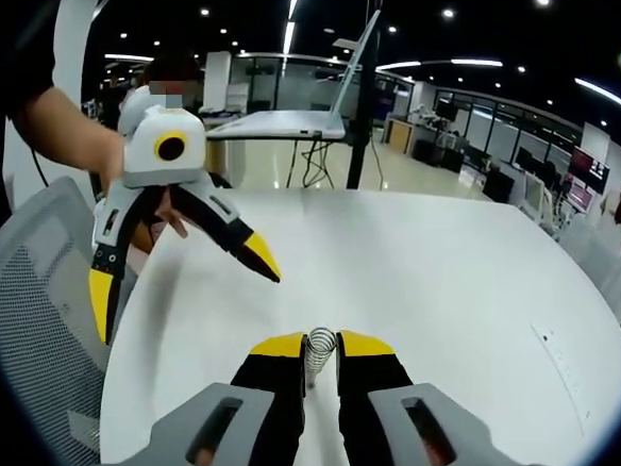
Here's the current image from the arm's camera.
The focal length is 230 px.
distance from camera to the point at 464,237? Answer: About 40.8 cm.
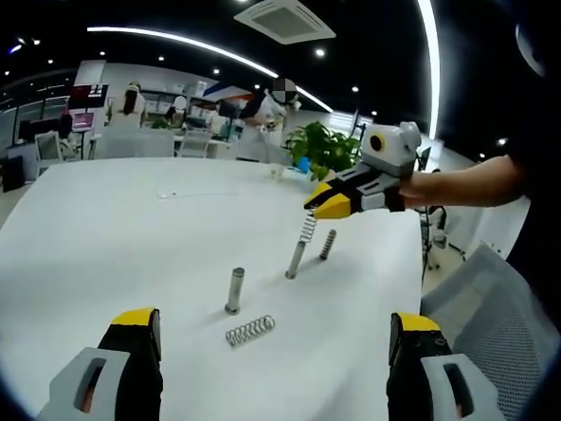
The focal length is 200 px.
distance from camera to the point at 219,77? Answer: About 431.4 cm.
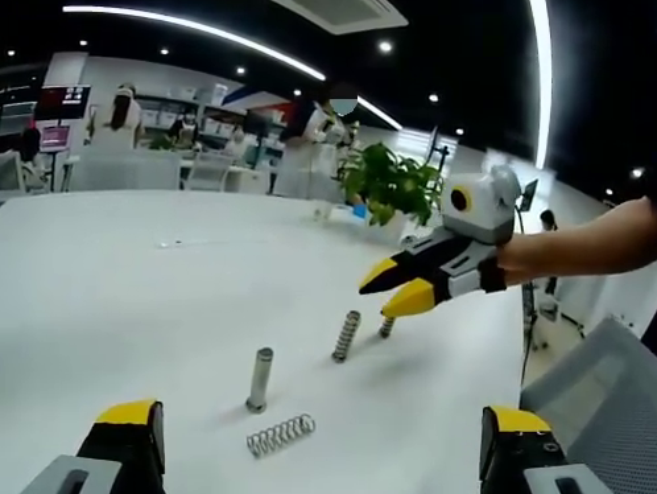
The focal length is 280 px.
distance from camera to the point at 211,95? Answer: About 431.9 cm.
